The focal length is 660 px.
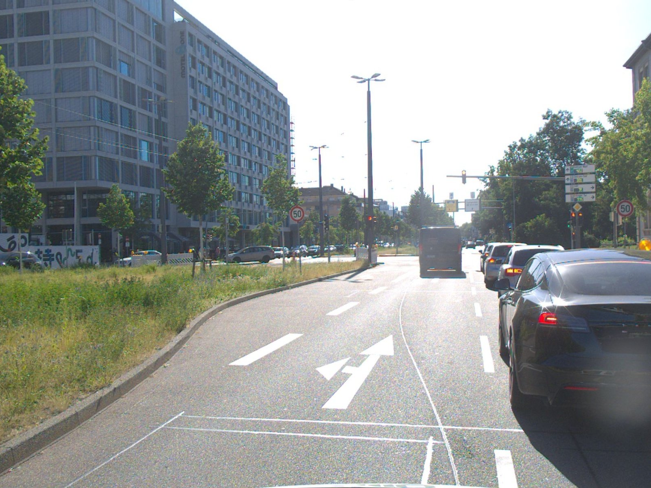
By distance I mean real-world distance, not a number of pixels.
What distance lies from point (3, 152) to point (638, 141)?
19.7 meters

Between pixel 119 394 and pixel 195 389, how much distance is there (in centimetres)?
85

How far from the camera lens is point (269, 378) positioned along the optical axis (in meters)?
7.53

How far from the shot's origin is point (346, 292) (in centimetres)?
2006

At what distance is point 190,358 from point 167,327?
1.90m

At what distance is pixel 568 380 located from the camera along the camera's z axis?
500cm

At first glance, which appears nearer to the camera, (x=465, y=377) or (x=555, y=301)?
(x=555, y=301)

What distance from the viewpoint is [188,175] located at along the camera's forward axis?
73.6 feet

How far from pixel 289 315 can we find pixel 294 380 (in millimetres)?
6499

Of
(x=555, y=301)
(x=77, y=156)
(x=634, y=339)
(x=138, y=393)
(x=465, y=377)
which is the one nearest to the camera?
(x=634, y=339)

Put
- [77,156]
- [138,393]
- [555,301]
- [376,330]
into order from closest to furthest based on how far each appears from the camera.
1. [555,301]
2. [138,393]
3. [376,330]
4. [77,156]

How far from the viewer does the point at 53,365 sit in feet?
24.5

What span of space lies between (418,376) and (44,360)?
4.09m

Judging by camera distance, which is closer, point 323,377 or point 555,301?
point 555,301

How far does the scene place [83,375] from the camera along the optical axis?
23.6 ft

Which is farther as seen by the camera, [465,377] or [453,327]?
[453,327]

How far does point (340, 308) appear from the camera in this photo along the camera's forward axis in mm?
15287

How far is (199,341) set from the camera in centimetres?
1046

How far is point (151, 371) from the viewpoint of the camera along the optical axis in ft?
25.3

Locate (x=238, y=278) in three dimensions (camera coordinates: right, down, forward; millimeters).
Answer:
(-2767, 1045, 21073)

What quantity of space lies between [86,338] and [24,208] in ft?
99.9

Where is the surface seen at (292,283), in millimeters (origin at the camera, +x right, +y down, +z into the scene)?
(-1151, 1310, 22920)

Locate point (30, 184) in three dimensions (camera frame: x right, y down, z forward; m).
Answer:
(-5.84, -1.12, 13.23)
